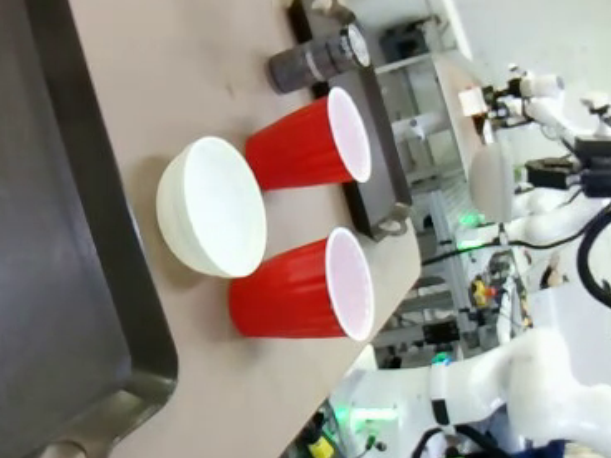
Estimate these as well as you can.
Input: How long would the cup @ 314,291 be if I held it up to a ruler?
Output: 13.0 cm
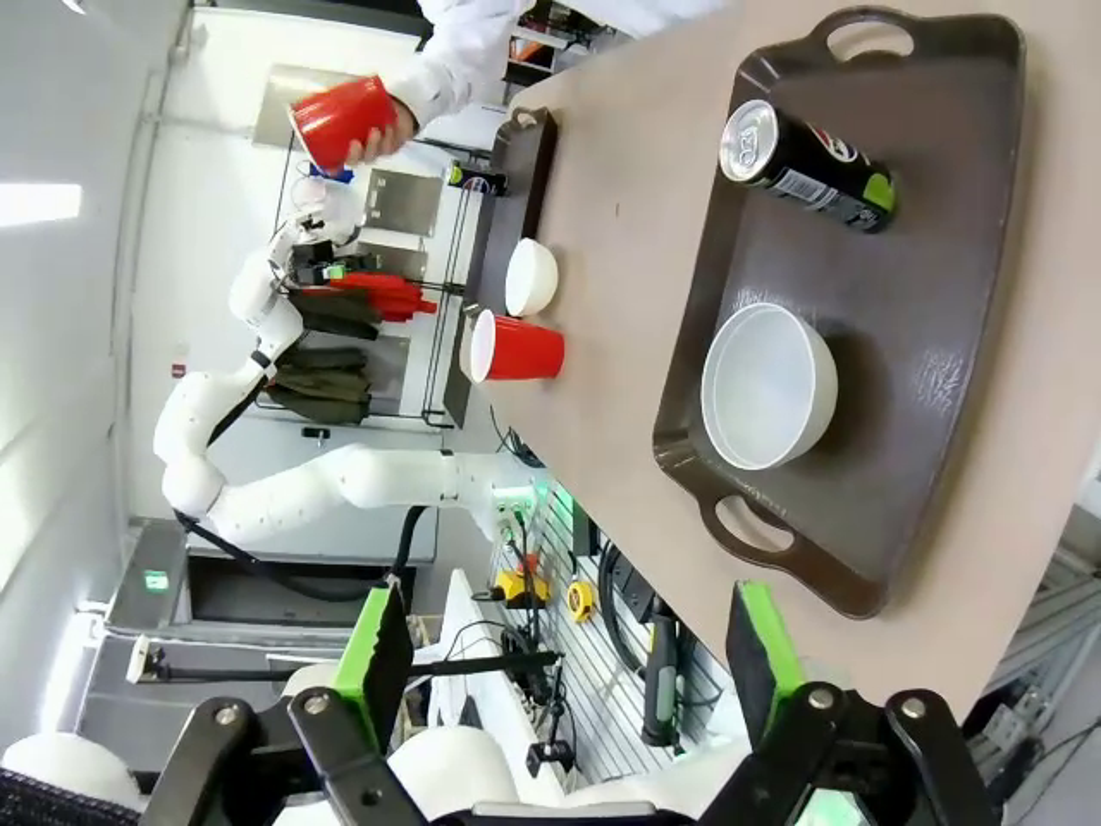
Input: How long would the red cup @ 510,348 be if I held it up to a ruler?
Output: 12.7 cm
